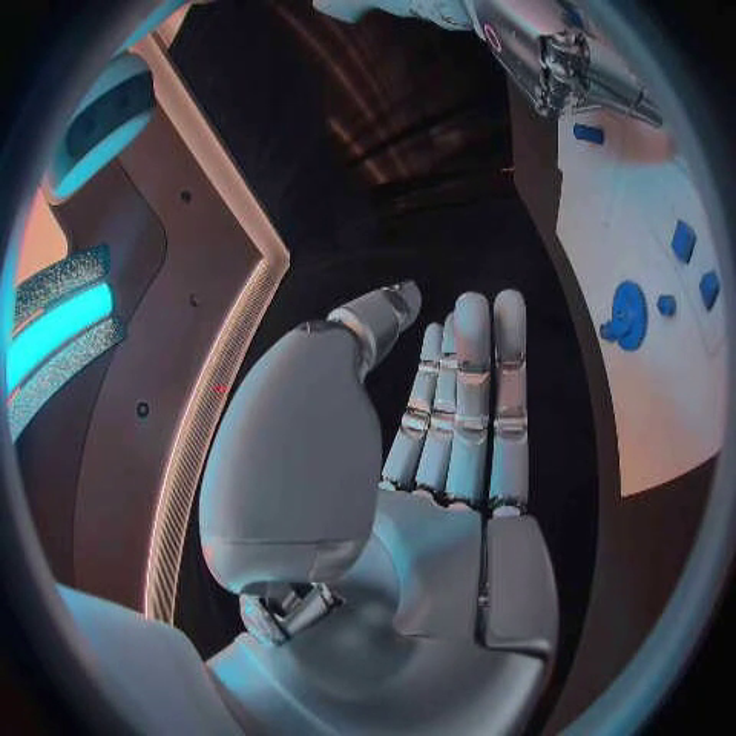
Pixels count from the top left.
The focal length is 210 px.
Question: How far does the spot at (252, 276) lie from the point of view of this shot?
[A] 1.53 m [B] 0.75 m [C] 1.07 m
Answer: A

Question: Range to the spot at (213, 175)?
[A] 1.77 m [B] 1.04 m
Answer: B

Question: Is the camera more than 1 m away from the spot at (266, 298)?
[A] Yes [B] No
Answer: A

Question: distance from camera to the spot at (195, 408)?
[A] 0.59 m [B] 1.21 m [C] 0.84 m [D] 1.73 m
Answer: B

